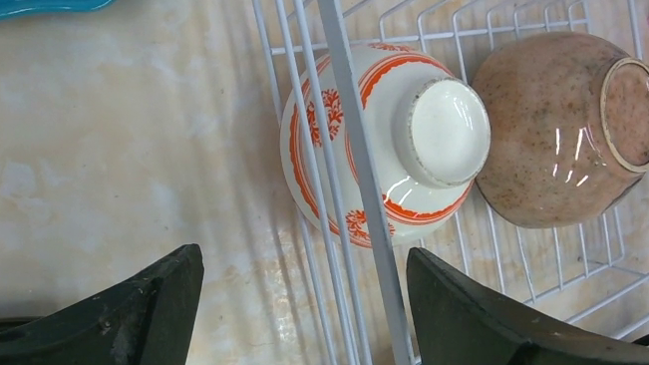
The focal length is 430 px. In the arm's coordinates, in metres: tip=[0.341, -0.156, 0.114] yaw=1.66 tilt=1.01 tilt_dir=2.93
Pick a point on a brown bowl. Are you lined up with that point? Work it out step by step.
Brown bowl: pixel (568, 93)
Going straight down, the gripper lands at: (226, 250)
Error right in the picture ≈ 0.164 m
Error up in the picture ≈ 0.086 m
Picture right, in the arm's axes = (cos(yaw), sin(yaw)) = (cos(1.66), sin(1.66)) = (-0.089, 0.996)
Picture up, in the arm's axes = (-sin(yaw), cos(yaw)) = (-0.996, -0.089)
Move = error right × picture right + error up × picture up = 0.164 × (-0.089, 0.996) + 0.086 × (-0.996, -0.089) = (-0.100, 0.156) m
Target = tip + move = (0.341, -0.156) + (-0.100, 0.156) = (0.241, 0.000) m
Distance to move = √((-0.100)² + 0.156²) = 0.185 m
Lined up (within 0.02 m)? 0.185 ≥ 0.02, so no
